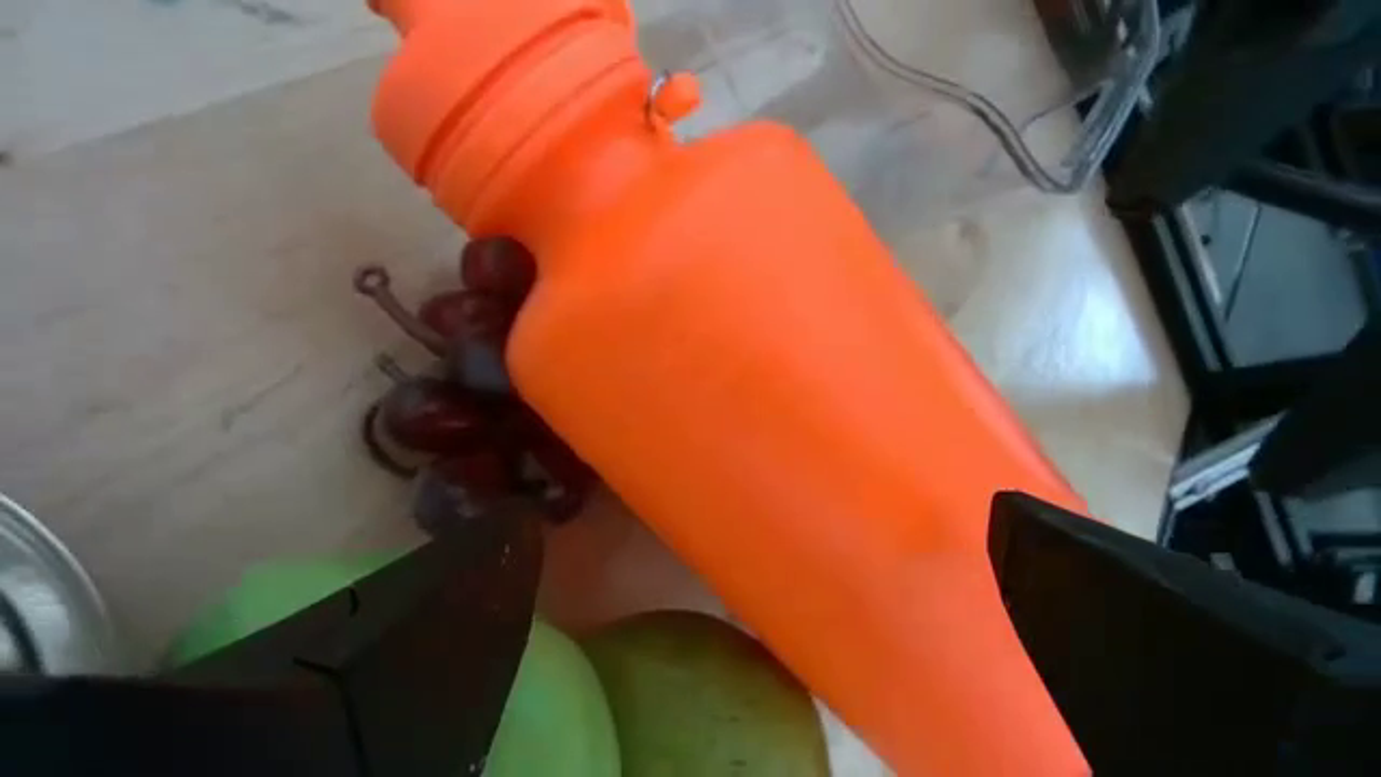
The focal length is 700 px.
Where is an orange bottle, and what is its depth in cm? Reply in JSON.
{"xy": [741, 363], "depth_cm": 11.6}
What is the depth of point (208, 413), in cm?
14.0
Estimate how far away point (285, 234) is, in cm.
15.4
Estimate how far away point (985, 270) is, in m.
0.36
